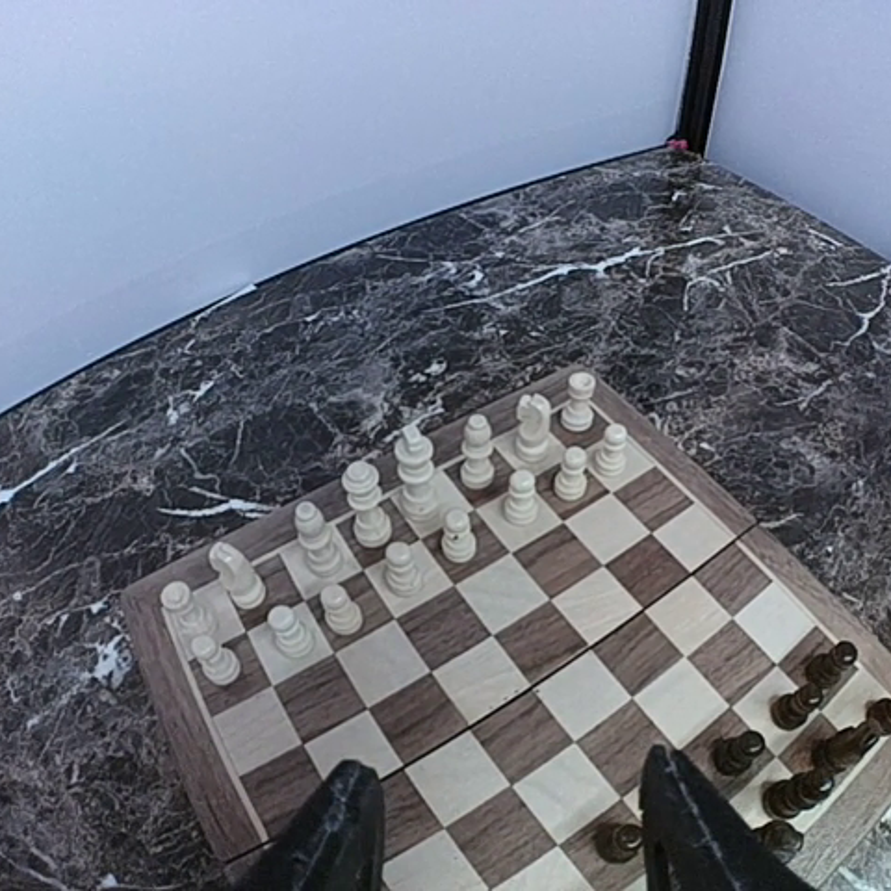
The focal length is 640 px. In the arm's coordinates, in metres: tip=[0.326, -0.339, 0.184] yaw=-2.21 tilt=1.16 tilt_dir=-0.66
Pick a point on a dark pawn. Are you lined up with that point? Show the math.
Dark pawn: at (734, 752)
Where the gripper would land if it went straight down: (495, 865)
Offset right in the image ~ 0.090 m
Offset up in the image ~ 0.035 m
Image right, in the arm's axes = (cos(yaw), sin(yaw)) = (cos(-2.21), sin(-2.21)) = (-0.597, -0.803)
Image up, in the arm's axes = (-sin(yaw), cos(yaw)) = (0.803, -0.597)
Move = offset right * image right + offset up * image up = 0.090 * (-0.597, -0.803) + 0.035 * (0.803, -0.597) = (-0.026, -0.093) m
Target = tip + move = (0.326, -0.339) + (-0.026, -0.093) = (0.300, -0.432) m
Length of the move = sqrt((-0.026)**2 + (-0.093)**2) = 0.097 m
Lined up (within 0.02 m)? 0.097 >= 0.02, so no
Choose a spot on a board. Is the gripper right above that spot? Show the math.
Board: at (622, 622)
Where the gripper would land if it went straight down: (495, 865)
Offset right in the image ~ 0.055 m
Offset up in the image ~ 0.102 m
Image right, in the arm's axes = (cos(yaw), sin(yaw)) = (cos(-2.21), sin(-2.21)) = (-0.597, -0.803)
Image up, in the arm's axes = (-sin(yaw), cos(yaw)) = (0.803, -0.597)
Move = offset right * image right + offset up * image up = 0.055 * (-0.597, -0.803) + 0.102 * (0.803, -0.597) = (0.049, -0.105) m
Target = tip + move = (0.326, -0.339) + (0.049, -0.105) = (0.375, -0.444) m
Length of the move = sqrt(0.049**2 + (-0.105)**2) = 0.116 m
Lined up (within 0.02 m)? 0.116 >= 0.02, so no
